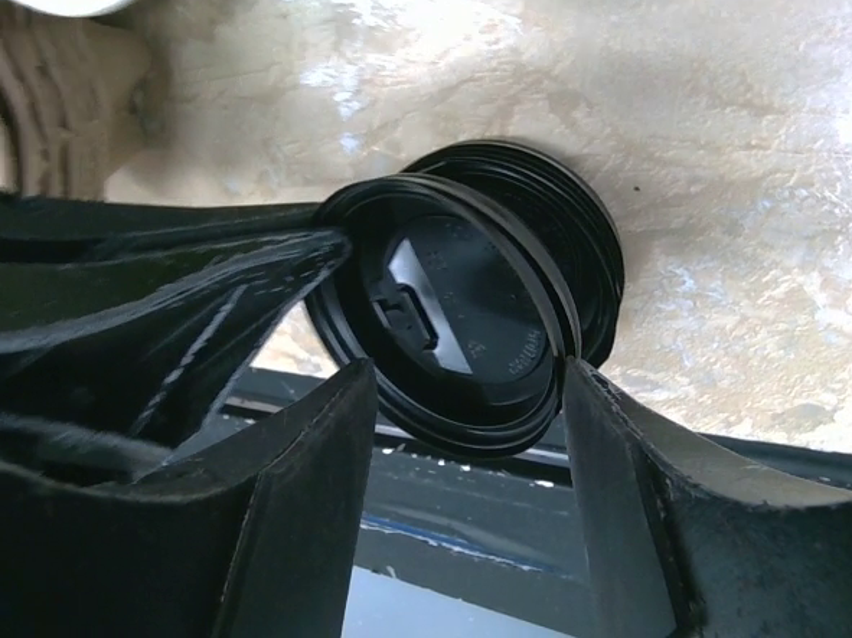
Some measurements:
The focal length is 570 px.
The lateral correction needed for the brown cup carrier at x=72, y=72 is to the left.
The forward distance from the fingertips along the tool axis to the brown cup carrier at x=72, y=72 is 109 mm.
